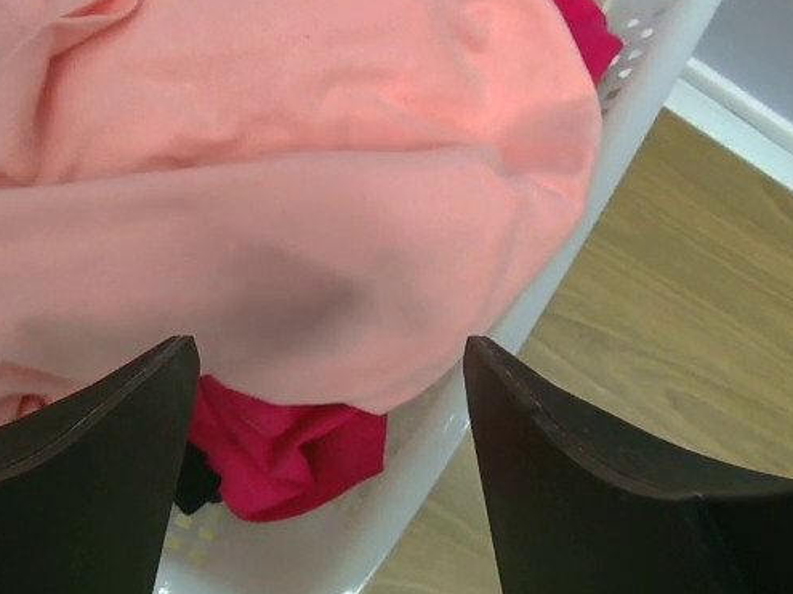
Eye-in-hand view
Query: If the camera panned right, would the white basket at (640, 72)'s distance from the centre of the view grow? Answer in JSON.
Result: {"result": "no"}
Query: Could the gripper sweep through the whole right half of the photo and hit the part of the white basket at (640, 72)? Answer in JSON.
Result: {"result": "yes"}
